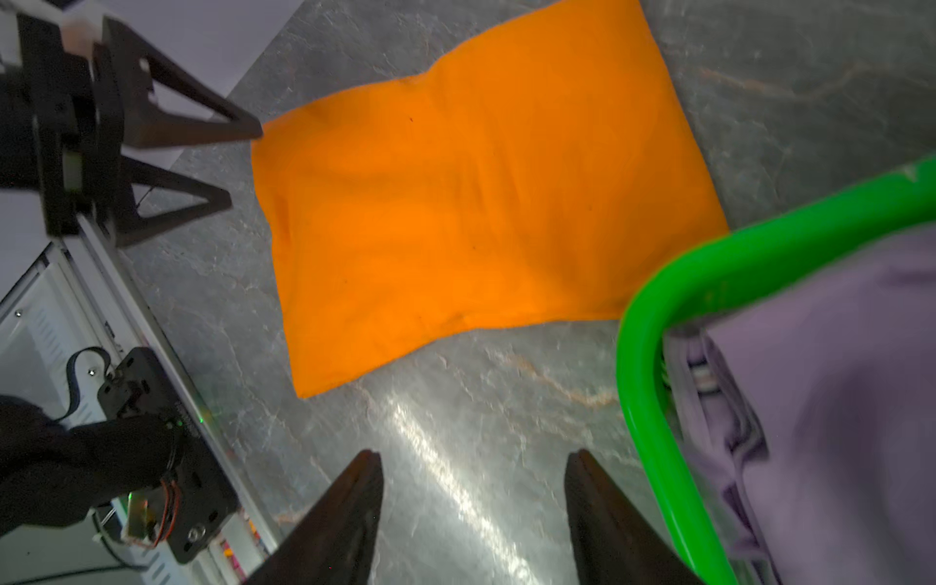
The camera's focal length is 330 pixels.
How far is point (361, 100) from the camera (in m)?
0.297
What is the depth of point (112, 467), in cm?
25.8
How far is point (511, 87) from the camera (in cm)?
27.2
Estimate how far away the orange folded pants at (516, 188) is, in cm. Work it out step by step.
Physical size ≈ 36.1 cm
Edges: (277, 283), (687, 121)
Size in pixels = √((687 − 277)² + (283 − 121)²) = 441 px
Depth = focal length × physical size / size in pixels = 330 × 36.1 / 441 = 27.0 cm
